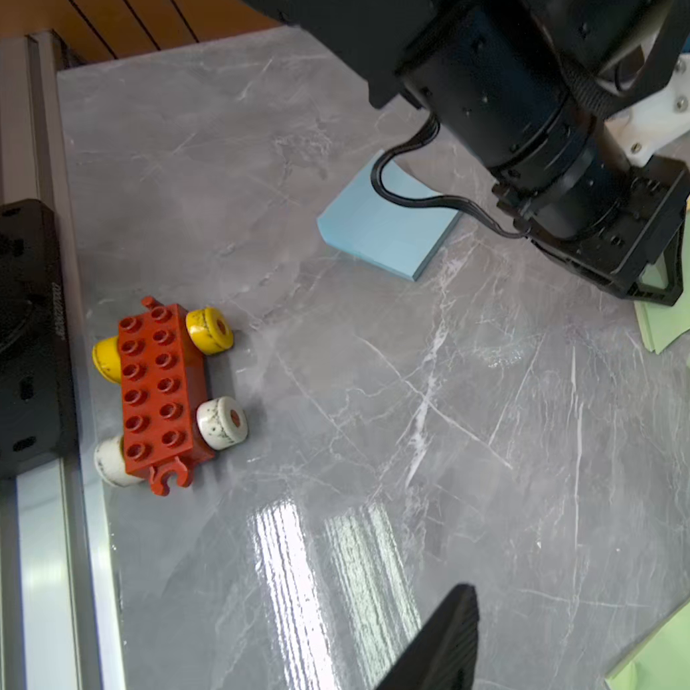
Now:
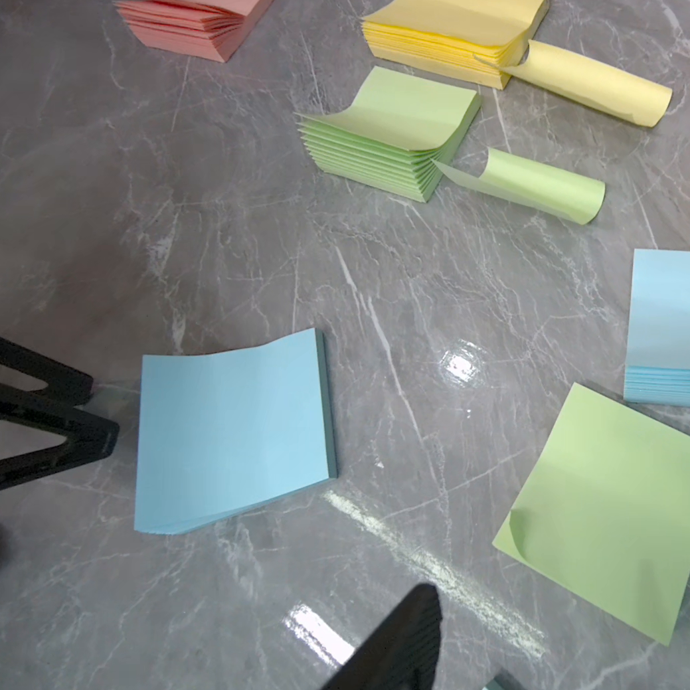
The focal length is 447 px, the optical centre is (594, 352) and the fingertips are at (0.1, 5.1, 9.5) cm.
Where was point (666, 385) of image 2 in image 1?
out of view
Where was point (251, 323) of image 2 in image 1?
[491, 368]
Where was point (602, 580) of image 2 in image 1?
out of view
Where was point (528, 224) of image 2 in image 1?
out of view
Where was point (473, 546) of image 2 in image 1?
[581, 659]
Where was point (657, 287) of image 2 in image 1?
out of view
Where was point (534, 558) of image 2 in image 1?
out of view
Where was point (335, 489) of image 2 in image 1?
[500, 541]
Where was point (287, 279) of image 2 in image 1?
[529, 349]
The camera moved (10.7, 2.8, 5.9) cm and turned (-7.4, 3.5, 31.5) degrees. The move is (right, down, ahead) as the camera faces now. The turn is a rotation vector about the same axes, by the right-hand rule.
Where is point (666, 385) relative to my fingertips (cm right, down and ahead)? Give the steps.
In image 1: out of view, so can't triangulate
Depth by eye ≈ 19.9 cm
Right of the camera = (x - centre x) · depth / focal length = (666 - 594) · 19.9 / 447 = 3.2 cm
Down from the camera = (y - centre y) · depth / focal length = (385 - 352) · 19.9 / 447 = 1.5 cm
From the fingertips = (right, down, depth) - fingertips = (3.2, 1.5, 19.9) - (0.1, 5.1, 9.5) = (3.1, -3.6, 10.4) cm
Between the fingers? no
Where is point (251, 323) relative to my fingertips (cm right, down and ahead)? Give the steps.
In image 1: (491, 368)
Lens distortion: small
With the camera's turn undone = (491, 368) rotated by (7.4, -3.5, -31.5) degrees = (472, 372)
Shift in x = 472 - 251 = 221 px
Pixels from centre = 472 - 594 = -122 px
Depth = (focal length · move right - pixels from centre · move ahead) / shift = (447 · 10.7 - (-122) · 5.9) / 221 = (4782.9 - (-719.8)) / 221 = 5502.7 / 221 = 24.9 cm
Right of the camera = (x - centre x) · depth / focal length = (251 - 594) · 24.9 / 447 = -19.1 cm
Down from the camera = (y - centre y) · depth / focal length = (323 - 352) · 24.9 / 447 = -1.6 cm
From the fingertips = (right, down, depth) - fingertips = (-19.1, -1.6, 24.9) - (0.1, 5.1, 9.5) = (-19.2, -6.7, 15.4) cm
Between the fingers? no
